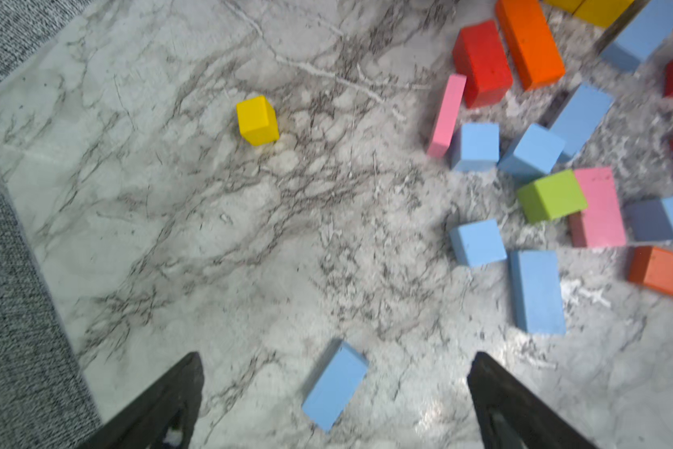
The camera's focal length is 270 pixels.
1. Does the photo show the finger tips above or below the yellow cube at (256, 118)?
Below
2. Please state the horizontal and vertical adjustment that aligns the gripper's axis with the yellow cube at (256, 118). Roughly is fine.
69 millimeters to the left / 46 millimeters up
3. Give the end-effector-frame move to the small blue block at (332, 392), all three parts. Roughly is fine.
1 millimeter to the right / 134 millimeters down / 71 millimeters forward
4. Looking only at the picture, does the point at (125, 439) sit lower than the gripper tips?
Yes
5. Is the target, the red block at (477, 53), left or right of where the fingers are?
Right
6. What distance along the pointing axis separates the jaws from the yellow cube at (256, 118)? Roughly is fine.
197 millimeters
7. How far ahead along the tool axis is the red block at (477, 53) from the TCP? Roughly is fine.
198 millimeters
